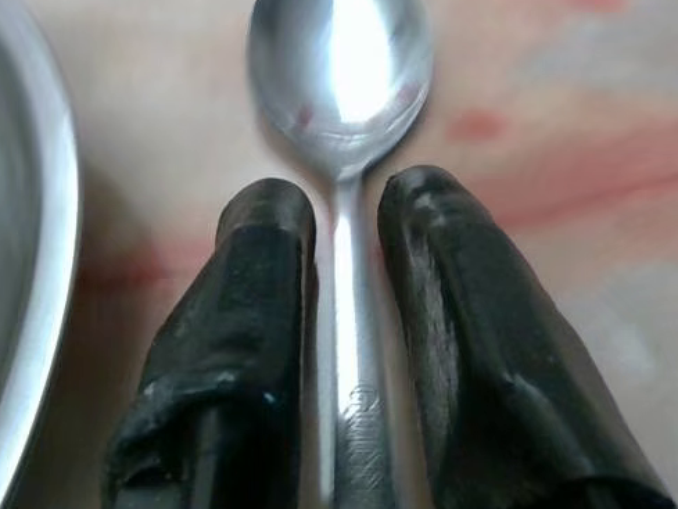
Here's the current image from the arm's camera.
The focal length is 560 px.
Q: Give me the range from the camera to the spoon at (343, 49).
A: Approx. 4.8 in
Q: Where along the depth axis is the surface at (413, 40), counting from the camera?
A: Approx. 5.0 in
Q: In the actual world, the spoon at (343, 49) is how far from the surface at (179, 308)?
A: Approx. 3.1 in
